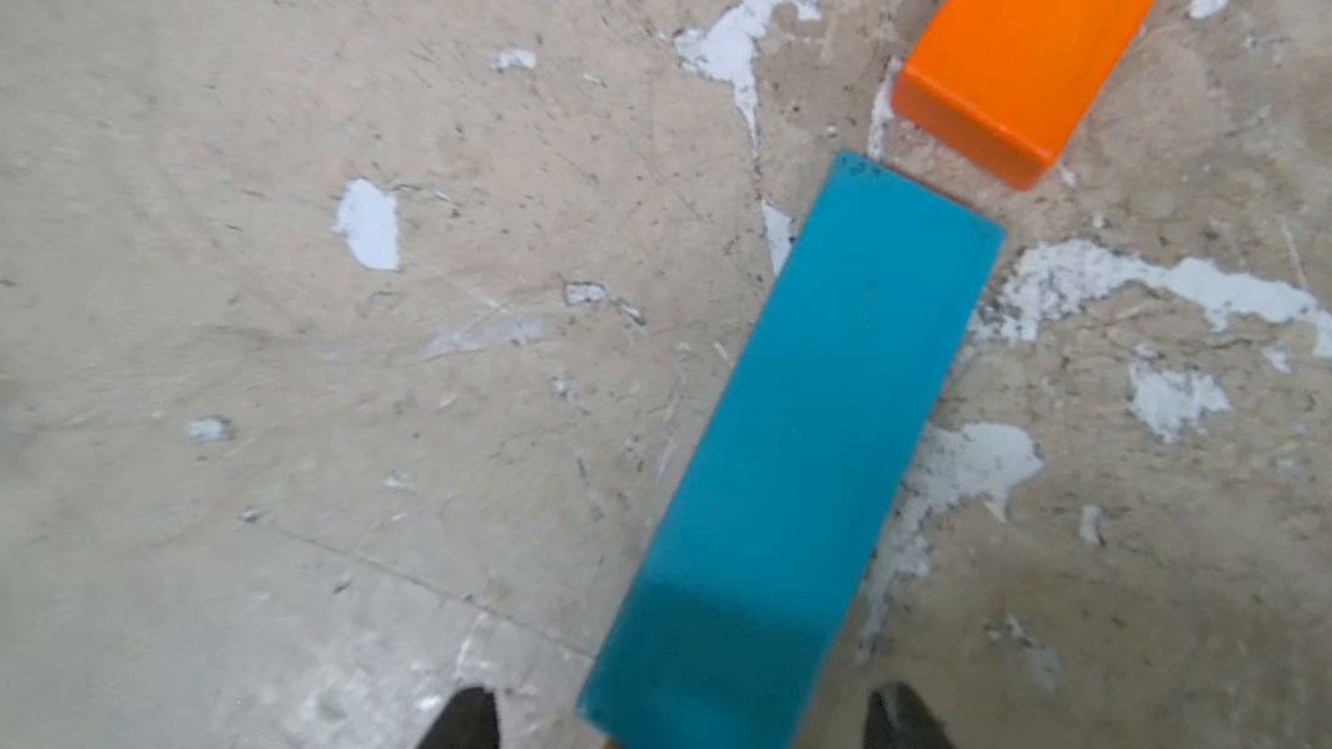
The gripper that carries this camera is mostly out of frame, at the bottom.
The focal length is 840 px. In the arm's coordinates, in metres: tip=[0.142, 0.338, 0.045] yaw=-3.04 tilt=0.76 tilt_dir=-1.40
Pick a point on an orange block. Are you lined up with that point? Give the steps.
Orange block: pixel (1042, 18)
Where the gripper would land if it went straight down: (689, 698)
Offset right in the picture ≈ 0.059 m
Offset up in the picture ≈ 0.098 m
Picture right, in the arm's axes = (cos(yaw), sin(yaw)) = (cos(-3.04), sin(-3.04)) = (-0.995, -0.101)
Picture up, in the arm's axes = (-sin(yaw), cos(yaw)) = (0.101, -0.995)
Move = offset right × picture right + offset up × picture up = 0.059 × (-0.995, -0.101) + 0.098 × (0.101, -0.995) = (-0.049, -0.103) m
Target = tip + move = (0.142, 0.338) + (-0.049, -0.103) = (0.093, 0.235) m
Length of the move = √((-0.049)² + (-0.103)²) = 0.114 m
Lined up (within 0.02 m)? 0.114 ≥ 0.02, so no
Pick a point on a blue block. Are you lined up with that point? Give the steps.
Blue block: pixel (751, 572)
Where the gripper would land if it went straight down: (689, 698)
Offset right in the picture ≈ 0.009 m
Offset up in the picture ≈ 0.016 m
Picture right, in the arm's axes = (cos(yaw), sin(yaw)) = (cos(-3.04), sin(-3.04)) = (-0.995, -0.101)
Picture up, in the arm's axes = (-sin(yaw), cos(yaw)) = (0.101, -0.995)
Move = offset right × picture right + offset up × picture up = 0.009 × (-0.995, -0.101) + 0.016 × (0.101, -0.995) = (-0.007, -0.017) m
Target = tip + move = (0.142, 0.338) + (-0.007, -0.017) = (0.135, 0.321) m
Length of the move = √((-0.007)² + (-0.017)²) = 0.018 m
Lined up (within 0.02 m)? 0.018 < 0.02, so yes
